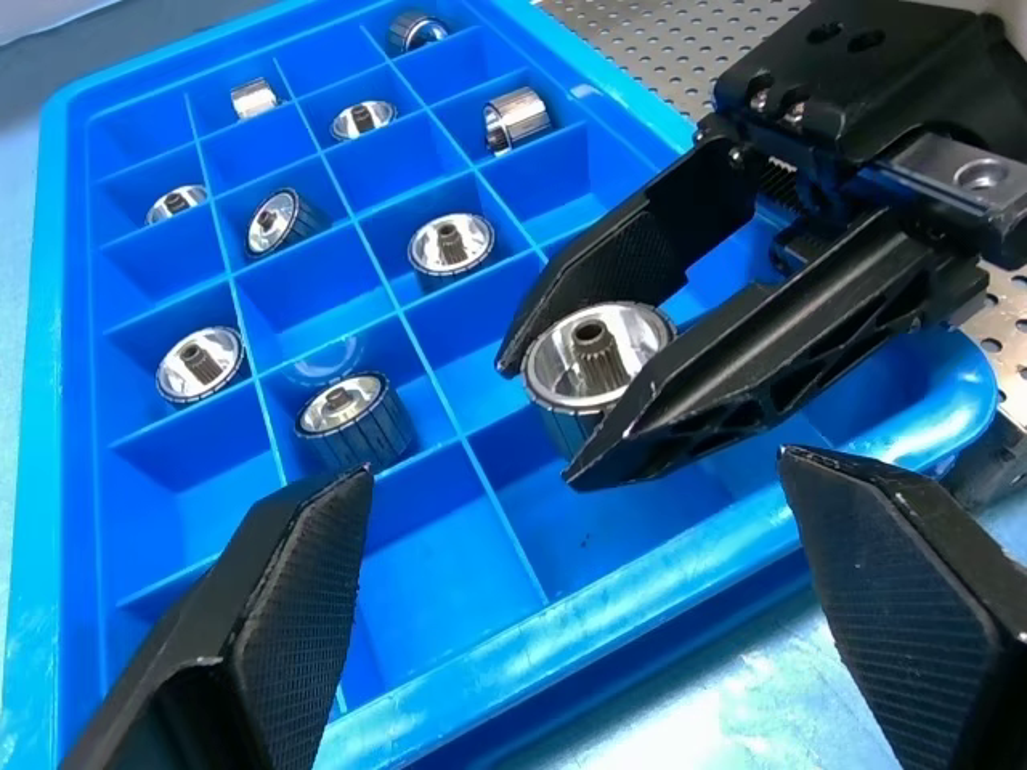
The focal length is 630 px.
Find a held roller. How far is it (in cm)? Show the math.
Location: (599, 366)
Edge pixels: (542, 412), (635, 304)
Apparent span = sqrt((635 - 542)**2 + (412 - 304)**2) = 143 px
Actual span ~ 3.7 cm
Distance = focal length * actual span / apparent span = 630 * 3.7 / 143 = 16.3 cm
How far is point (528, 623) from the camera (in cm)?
12.7
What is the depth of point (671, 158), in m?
0.20
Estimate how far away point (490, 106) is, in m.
0.27
